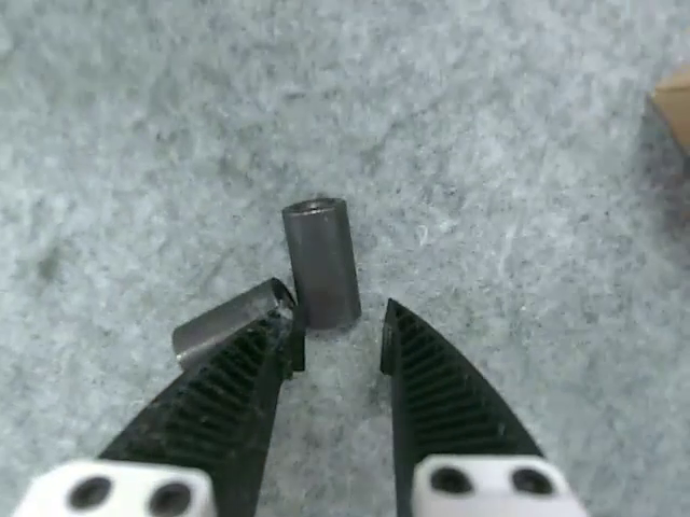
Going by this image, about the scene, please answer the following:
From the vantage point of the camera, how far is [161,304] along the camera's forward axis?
0.473 feet

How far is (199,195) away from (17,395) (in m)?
0.088

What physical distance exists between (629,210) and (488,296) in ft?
0.148

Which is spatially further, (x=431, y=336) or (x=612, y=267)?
(x=612, y=267)

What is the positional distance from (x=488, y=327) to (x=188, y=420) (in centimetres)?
9.3

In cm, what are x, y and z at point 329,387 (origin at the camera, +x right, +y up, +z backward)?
(-0.3, -4.2, -15.3)

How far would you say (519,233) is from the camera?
0.140 metres

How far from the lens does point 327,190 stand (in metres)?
0.135

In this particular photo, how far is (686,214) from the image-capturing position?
5.46 inches

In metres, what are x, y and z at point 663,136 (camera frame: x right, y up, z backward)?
(0.088, 0.031, -0.133)

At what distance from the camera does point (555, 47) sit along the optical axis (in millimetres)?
126

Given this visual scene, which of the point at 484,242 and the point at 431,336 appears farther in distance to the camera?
the point at 484,242

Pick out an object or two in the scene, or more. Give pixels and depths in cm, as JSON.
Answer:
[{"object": "sleeves", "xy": [321, 264], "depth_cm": 12.9}]

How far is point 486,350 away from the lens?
0.492ft

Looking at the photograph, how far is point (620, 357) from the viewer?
0.495ft

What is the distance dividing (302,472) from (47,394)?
84 mm

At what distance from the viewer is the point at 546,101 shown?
13.0 centimetres
